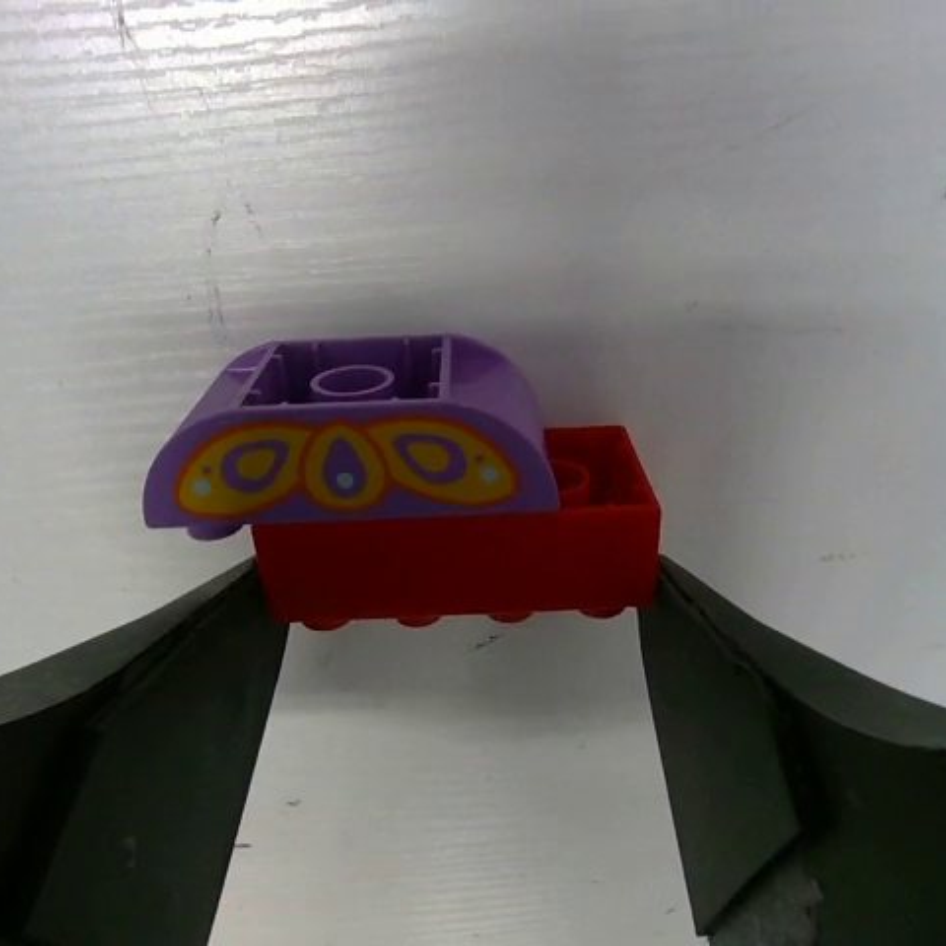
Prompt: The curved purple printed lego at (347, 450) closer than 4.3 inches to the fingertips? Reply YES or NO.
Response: YES

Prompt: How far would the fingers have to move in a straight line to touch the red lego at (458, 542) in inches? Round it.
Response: 1 inch

